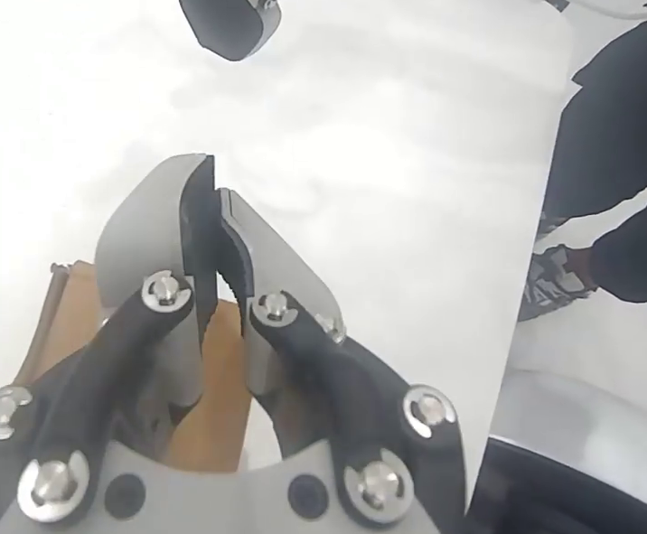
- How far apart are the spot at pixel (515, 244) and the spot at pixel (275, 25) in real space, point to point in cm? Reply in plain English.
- I get 21.9 centimetres.
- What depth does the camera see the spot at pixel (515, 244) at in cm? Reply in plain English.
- I'd estimate 32.7 centimetres.
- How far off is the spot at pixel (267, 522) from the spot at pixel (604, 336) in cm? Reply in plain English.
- The distance is about 133.2 centimetres.
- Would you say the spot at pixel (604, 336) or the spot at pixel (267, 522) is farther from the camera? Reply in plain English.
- Farther: the spot at pixel (604, 336)
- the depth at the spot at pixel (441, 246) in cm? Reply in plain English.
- That's 30.9 centimetres.
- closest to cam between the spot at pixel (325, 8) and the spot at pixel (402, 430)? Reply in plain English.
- Closer: the spot at pixel (402, 430)
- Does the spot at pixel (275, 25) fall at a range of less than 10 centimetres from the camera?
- No.
